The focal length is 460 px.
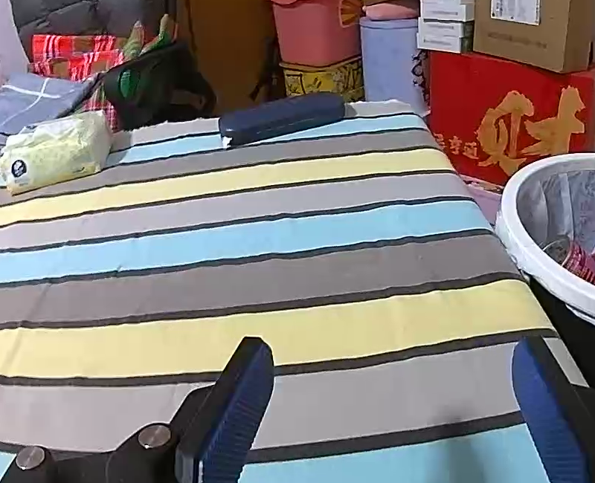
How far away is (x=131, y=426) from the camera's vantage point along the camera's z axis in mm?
215

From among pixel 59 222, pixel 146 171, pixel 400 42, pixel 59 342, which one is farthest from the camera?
pixel 400 42

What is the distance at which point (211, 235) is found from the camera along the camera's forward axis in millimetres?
354

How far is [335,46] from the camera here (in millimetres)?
1098

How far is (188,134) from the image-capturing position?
537mm

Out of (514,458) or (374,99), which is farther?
(374,99)

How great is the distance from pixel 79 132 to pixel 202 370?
0.354m

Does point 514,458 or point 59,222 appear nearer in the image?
point 514,458

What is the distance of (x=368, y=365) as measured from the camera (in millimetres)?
230

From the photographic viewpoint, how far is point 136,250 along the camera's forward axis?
0.350 meters

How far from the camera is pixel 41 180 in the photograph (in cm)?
47.4

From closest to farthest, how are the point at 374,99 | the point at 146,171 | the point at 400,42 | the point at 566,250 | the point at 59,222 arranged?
1. the point at 566,250
2. the point at 59,222
3. the point at 146,171
4. the point at 400,42
5. the point at 374,99

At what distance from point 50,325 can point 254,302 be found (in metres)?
0.152

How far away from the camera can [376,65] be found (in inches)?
42.26

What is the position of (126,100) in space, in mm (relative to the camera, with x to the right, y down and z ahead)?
(-321, -246, 763)

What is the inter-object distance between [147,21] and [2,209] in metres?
0.578

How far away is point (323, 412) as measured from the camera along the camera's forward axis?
8.26 inches

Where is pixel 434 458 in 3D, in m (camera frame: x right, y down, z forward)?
(0.056, 0.096, 0.178)

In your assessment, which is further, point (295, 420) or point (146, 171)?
point (146, 171)

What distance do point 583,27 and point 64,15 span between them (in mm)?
1119

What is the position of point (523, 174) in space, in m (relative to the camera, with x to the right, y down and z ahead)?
(0.194, -0.058, 0.357)

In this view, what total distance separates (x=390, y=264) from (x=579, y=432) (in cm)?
22.8

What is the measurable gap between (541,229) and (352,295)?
232 millimetres
